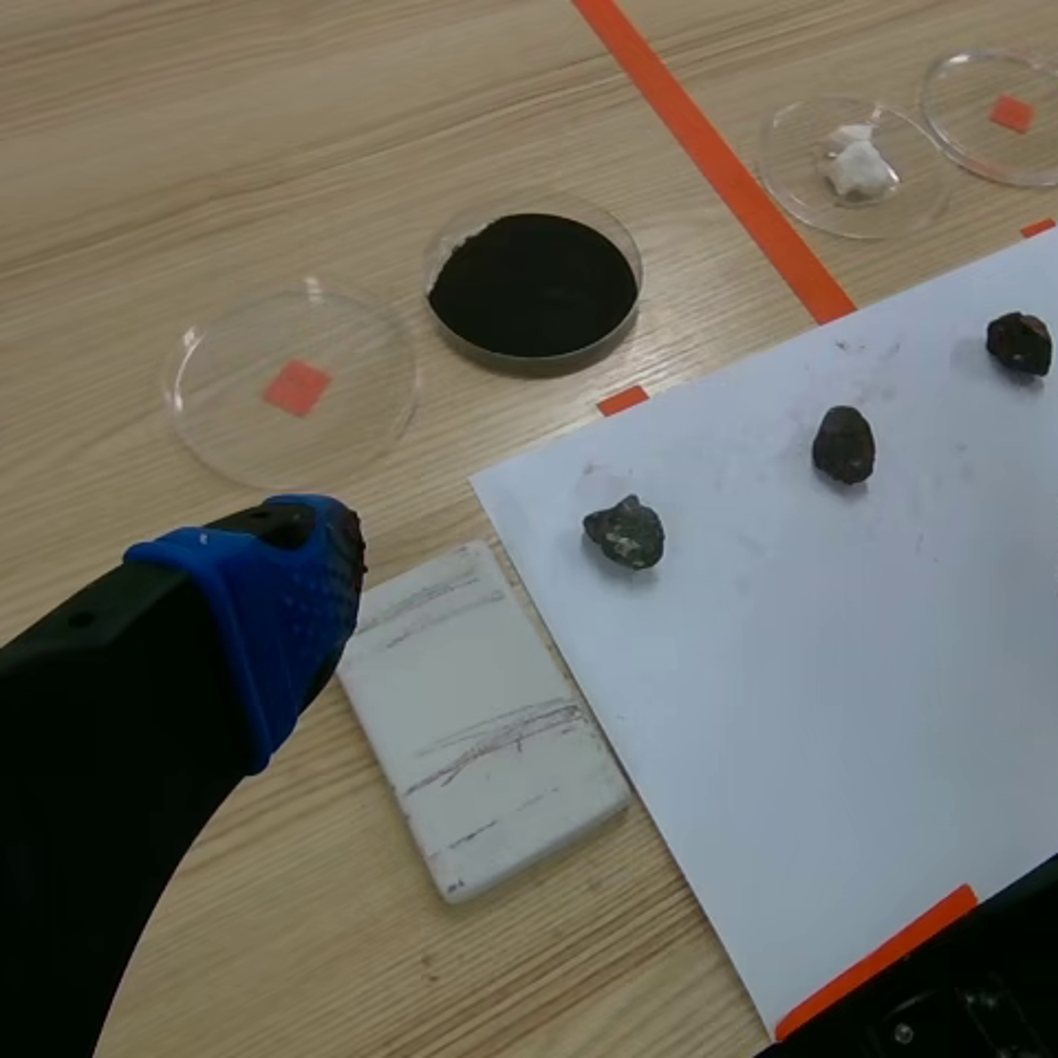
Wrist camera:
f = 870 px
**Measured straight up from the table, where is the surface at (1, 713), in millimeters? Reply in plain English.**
Measured up from the table, the surface at (1, 713) is at 218 mm.

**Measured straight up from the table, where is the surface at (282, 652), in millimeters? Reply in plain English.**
Relative to the table, the height of the surface at (282, 652) is 187 mm.

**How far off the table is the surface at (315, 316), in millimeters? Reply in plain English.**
Relative to the table, the height of the surface at (315, 316) is 0 mm.

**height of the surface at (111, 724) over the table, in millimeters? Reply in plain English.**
Relative to the table, the height of the surface at (111, 724) is 207 mm.

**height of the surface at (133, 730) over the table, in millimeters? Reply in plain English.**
Measured up from the table, the surface at (133, 730) is at 204 mm.

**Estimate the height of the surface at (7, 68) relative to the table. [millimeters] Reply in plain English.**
The surface at (7, 68) is 0 mm above the table.

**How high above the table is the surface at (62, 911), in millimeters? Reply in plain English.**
Relative to the table, the height of the surface at (62, 911) is 206 mm.

